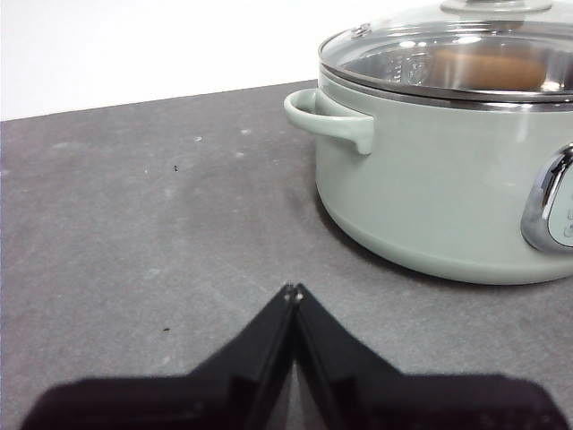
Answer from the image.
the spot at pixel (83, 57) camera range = 644mm
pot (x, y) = (429, 179)
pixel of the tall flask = Not found
